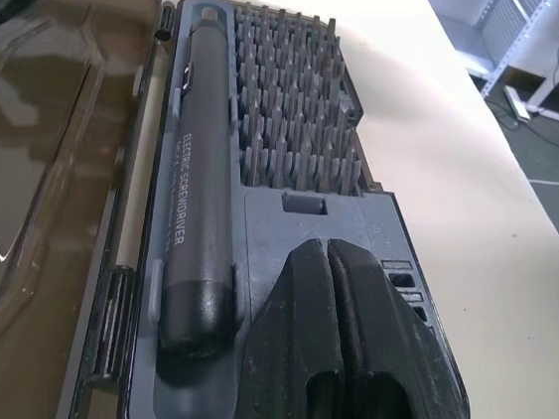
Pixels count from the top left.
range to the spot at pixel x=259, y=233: 4.1 in
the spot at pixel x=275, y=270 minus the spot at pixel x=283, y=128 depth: -1.5 in
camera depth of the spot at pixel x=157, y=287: 3.5 in
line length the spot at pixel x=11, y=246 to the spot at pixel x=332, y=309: 3.5 in
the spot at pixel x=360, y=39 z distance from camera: 9.6 in
